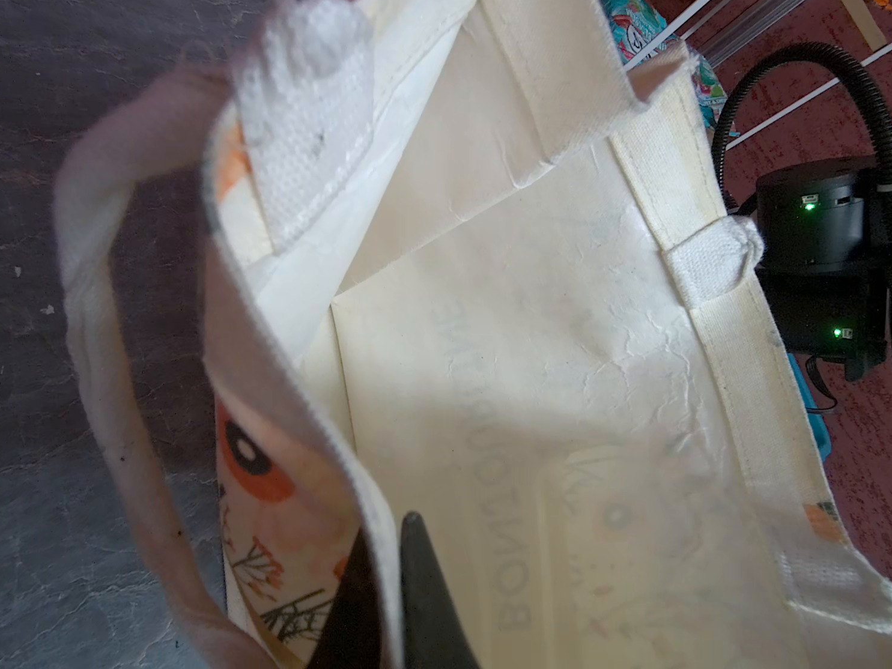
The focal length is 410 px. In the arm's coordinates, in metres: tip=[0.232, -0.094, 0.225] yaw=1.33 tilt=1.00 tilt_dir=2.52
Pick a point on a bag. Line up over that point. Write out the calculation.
Bag: at (494, 349)
Spot straight below the gripper: (220, 520)
Error right in the image ≈ 0.135 m
Error up in the image ≈ 0.094 m
Image right, in the arm's axes = (cos(yaw), sin(yaw)) = (cos(1.33), sin(1.33)) = (0.238, 0.971)
Image up, in the arm's axes = (-sin(yaw), cos(yaw)) = (-0.971, 0.238)
Move = error right × image right + error up × image up = 0.135 × (0.238, 0.971) + 0.094 × (-0.971, 0.238) = (-0.059, 0.153) m
Goal = tip + move = (0.232, -0.094) + (-0.059, 0.153) = (0.173, 0.059) m
Length of the move = √((-0.059)² + 0.153²) = 0.164 m
Lined up to begin with (within 0.02 m)? 0.164 ≥ 0.02, so no
